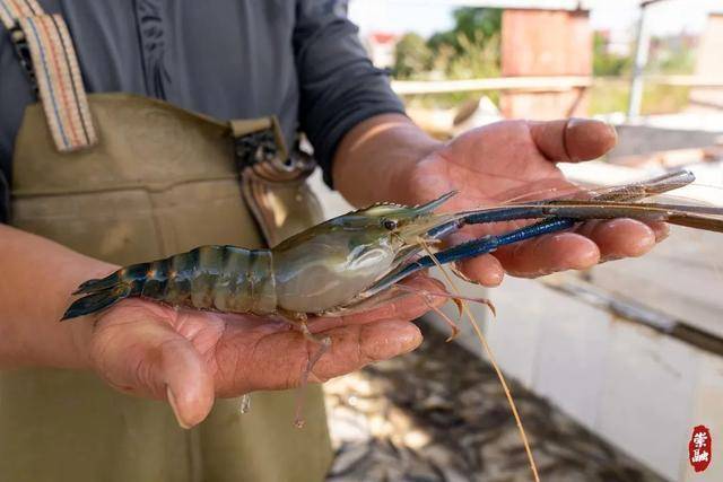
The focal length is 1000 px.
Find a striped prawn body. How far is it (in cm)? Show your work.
Position in the image: (190, 282)
Edges: (75, 294), (273, 278)
Size in the image = √((273 - 75)² + (294 - 278)²) = 199 px
Actual size ≈ 11.0 cm
Distance from the camera = focal length · actual size / size in the image = 1000 · 11.0 / 199 = 55.3 cm
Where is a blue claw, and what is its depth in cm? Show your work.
Position in the image: (472, 250)
Edges: (368, 290), (574, 220)
Size in the image = √((574 - 368)² + (290 - 220)²) = 218 px
Actual size ≈ 11.0 cm
Distance from the camera = focal length · actual size / size in the image = 1000 · 11.0 / 218 = 50.5 cm
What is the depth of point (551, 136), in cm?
53.7
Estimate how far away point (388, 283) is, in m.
0.530
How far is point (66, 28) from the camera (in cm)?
53.6
